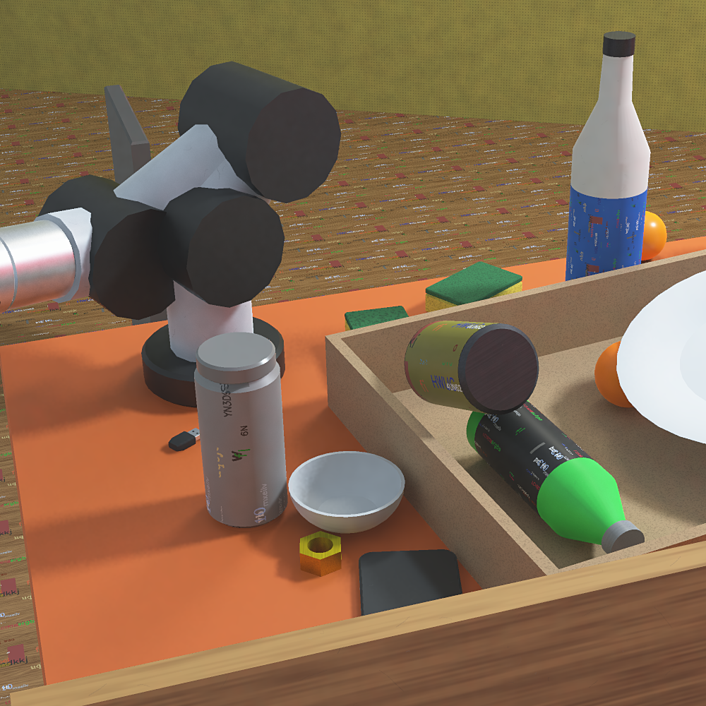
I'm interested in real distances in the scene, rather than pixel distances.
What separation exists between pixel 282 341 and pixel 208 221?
179 mm

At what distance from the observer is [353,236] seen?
3474 millimetres

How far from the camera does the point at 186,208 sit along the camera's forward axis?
3.861ft

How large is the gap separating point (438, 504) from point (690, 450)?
257mm

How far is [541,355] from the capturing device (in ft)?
4.314

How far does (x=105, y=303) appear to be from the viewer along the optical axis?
118.7 centimetres

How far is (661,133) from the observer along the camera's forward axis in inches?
162.06

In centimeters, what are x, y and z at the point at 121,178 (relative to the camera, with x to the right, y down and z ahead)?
(-45.8, -34.4, 258.9)

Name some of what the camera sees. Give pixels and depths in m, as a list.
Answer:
- nut (320, 553): 1.017 m
- USB stick (184, 440): 1.183 m

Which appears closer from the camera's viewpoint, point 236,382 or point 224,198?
point 236,382

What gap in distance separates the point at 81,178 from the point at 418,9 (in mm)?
3105

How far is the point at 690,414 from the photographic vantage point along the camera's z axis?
3.644ft

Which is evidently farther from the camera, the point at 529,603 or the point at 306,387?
the point at 306,387

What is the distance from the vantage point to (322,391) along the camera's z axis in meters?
1.271

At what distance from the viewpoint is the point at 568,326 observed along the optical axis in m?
1.313

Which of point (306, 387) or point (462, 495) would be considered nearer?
point (462, 495)

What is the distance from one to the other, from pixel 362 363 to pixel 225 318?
0.506 feet

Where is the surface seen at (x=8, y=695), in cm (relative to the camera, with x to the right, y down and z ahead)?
(-52.0, 51.7, 198.4)
